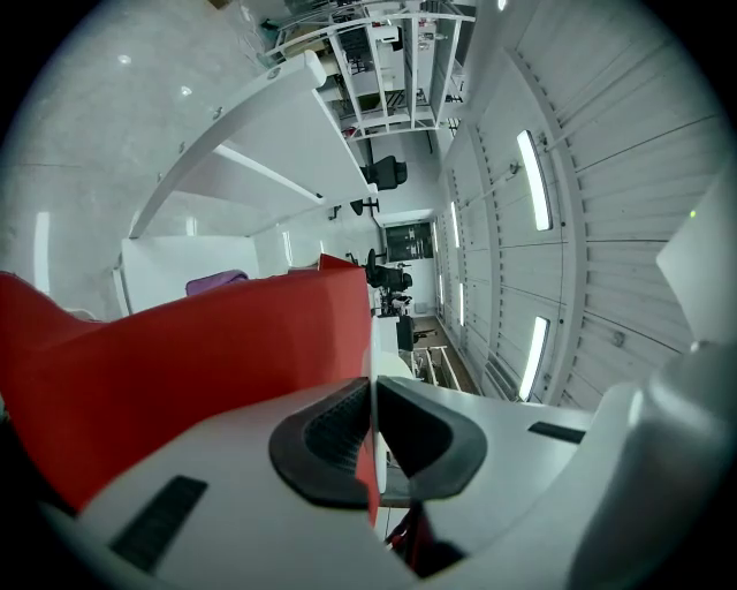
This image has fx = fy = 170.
Along the camera's viewing axis, the spot at pixel column 513, row 191 is 197.3 cm out.
The vector from the spot at pixel column 264, row 195 to the spot at pixel column 289, row 304 has a length of 23.3 cm.
From the lens, the spot at pixel column 344, row 235 is about 269.3 cm away.
The difference in camera distance, the spot at pixel column 326, row 348 minus the spot at pixel column 289, row 304, is 6.6 cm.
The camera is separated from the spot at pixel column 253, row 343 by 10.6 cm.
The spot at pixel column 455, row 289 appears at a camera distance of 457.5 cm.
